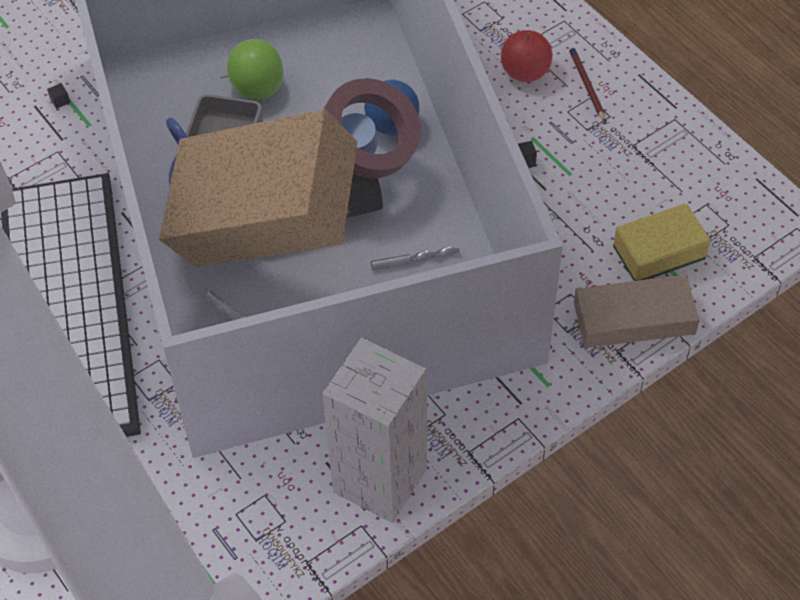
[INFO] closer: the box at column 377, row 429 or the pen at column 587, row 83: the box
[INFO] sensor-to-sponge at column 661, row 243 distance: 5.7 ft
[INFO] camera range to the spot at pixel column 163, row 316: 4.9 ft
